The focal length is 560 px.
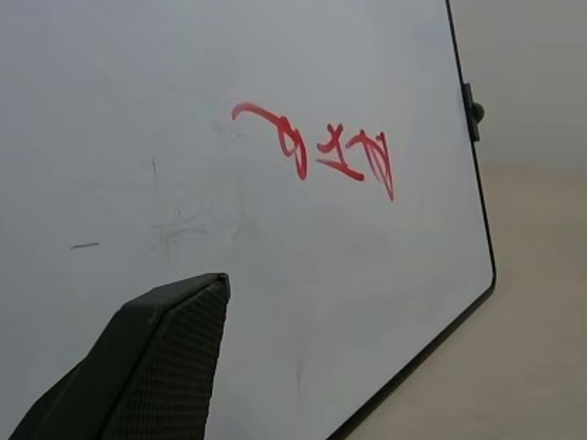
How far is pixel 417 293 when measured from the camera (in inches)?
9.28

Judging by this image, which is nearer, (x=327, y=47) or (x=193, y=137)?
(x=193, y=137)

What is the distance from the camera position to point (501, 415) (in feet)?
0.641

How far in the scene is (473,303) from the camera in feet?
0.910

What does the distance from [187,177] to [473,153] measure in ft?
0.647

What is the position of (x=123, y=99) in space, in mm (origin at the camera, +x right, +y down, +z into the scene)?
(-40, -29, 139)

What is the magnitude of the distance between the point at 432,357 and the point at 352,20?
0.472 feet

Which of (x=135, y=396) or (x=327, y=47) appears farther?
(x=327, y=47)

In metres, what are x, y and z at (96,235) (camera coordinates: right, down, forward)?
(-0.043, 0.004, 0.129)

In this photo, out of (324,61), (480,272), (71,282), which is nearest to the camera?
(71,282)

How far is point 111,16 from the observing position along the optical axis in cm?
14.1

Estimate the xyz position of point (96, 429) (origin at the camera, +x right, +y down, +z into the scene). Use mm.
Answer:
(-21, 22, 60)

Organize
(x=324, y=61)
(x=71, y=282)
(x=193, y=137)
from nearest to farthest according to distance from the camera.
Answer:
(x=71, y=282)
(x=193, y=137)
(x=324, y=61)

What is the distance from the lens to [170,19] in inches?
6.07

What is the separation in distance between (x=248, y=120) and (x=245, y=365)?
7.2cm

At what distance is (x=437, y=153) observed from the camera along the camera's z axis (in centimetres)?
26.6

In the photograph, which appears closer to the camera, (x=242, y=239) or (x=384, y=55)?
(x=242, y=239)

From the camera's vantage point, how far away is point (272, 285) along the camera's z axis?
16.8 centimetres

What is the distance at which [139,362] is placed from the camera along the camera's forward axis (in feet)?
0.223

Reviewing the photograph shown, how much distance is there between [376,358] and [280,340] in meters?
0.054

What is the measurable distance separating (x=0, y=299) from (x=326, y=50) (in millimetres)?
139

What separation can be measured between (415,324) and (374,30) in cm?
12.4

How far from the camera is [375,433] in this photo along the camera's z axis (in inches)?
7.35
